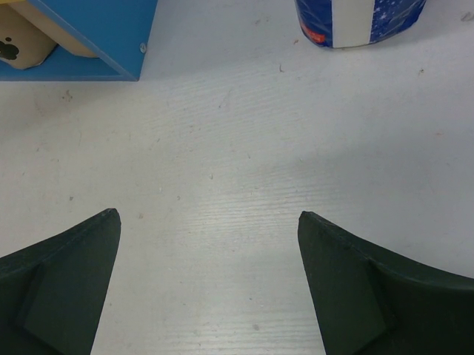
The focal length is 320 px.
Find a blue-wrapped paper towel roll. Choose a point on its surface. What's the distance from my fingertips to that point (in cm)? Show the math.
Where the fingertips would meet: pixel (208, 216), depth ~ 14.9 cm
Blue-wrapped paper towel roll: pixel (342, 24), depth ~ 24.2 cm
Forward = object depth - fingertip depth = 24.2 - 14.9 = 9.3 cm
Right of the fingertips ~ 10.0 cm
Down from the fingertips ~ -13.5 cm
Total distance = sqrt(forward**2 + right**2 + down**2) = sqrt(9.3**2 + 10.0**2 + (-13.5)**2) = 19.2 cm
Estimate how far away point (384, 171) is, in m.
0.246
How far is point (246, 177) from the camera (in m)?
0.285
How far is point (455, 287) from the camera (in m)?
0.061
